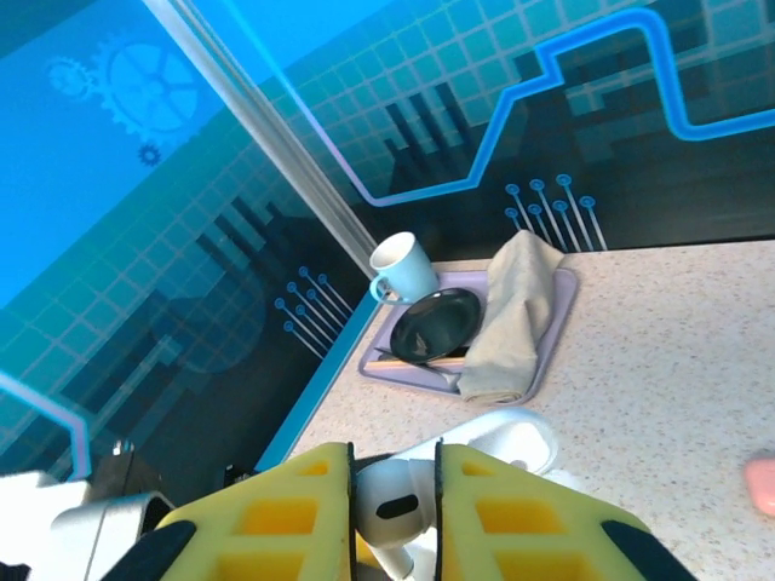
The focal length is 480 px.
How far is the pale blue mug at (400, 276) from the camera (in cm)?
79.1
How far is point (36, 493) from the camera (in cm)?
12.3
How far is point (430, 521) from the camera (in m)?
0.083
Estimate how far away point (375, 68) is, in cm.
61.6
